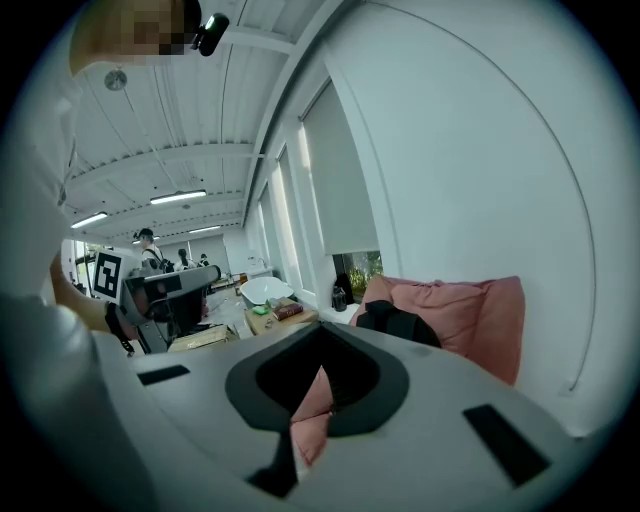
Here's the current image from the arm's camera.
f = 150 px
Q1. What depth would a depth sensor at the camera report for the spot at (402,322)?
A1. It's about 1.1 feet away.

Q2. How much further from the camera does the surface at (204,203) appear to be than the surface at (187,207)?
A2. 1.7 feet farther.

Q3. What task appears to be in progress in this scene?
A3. A person appears to be operating hand-held gripper equipment to handle items in a workspace, although the exact goal is not clear.

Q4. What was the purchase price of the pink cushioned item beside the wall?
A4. The price of the pink cushioned item cannot be determined from the photo.

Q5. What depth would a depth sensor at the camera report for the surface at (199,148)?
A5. Roughly 5.8 feet from the viewpoint.

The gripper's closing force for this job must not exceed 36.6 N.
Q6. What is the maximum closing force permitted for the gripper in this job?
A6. The maximum permitted closing force is 36.6 N.

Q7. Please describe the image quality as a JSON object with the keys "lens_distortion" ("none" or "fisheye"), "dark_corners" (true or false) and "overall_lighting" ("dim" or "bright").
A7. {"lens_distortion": "fisheye", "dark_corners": true, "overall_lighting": "bright"}

